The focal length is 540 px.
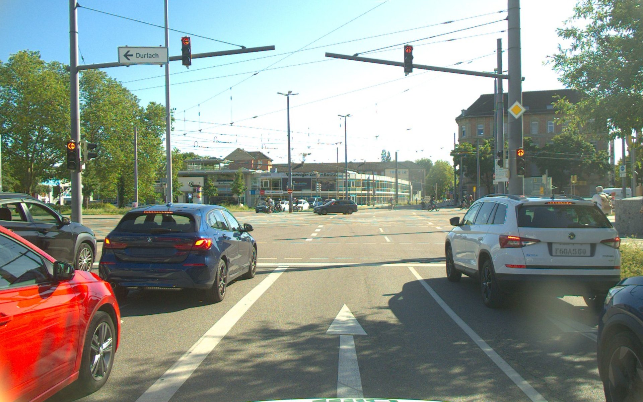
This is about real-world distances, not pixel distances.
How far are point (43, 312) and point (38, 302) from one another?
0.07 meters

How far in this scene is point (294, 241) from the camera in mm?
21434

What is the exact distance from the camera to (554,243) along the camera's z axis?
24.0ft

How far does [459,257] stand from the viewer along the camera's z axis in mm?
10309

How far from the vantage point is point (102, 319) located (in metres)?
4.36

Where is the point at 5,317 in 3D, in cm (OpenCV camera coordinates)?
(-182, 64, 306)

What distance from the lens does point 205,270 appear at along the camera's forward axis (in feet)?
25.4

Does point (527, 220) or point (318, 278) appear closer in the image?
point (527, 220)

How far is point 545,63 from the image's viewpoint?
1048 centimetres

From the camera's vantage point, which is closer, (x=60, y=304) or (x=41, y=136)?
(x=60, y=304)

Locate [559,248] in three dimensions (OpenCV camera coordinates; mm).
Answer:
(3141, 645, 7287)

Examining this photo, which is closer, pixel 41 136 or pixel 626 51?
pixel 626 51

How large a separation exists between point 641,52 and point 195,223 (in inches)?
284

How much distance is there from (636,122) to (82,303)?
30.5ft

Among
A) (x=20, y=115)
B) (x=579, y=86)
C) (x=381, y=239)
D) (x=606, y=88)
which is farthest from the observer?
(x=20, y=115)

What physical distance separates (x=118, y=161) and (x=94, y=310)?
73889 mm

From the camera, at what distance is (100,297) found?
423 centimetres

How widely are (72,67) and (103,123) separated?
60159mm

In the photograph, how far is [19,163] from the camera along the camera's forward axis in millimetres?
68680

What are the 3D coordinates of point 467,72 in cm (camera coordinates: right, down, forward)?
(450, -382, 1737)

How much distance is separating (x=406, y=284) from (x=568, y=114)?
457cm

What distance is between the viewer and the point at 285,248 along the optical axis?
1823 cm

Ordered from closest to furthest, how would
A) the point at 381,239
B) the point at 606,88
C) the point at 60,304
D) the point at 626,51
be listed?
1. the point at 60,304
2. the point at 626,51
3. the point at 606,88
4. the point at 381,239
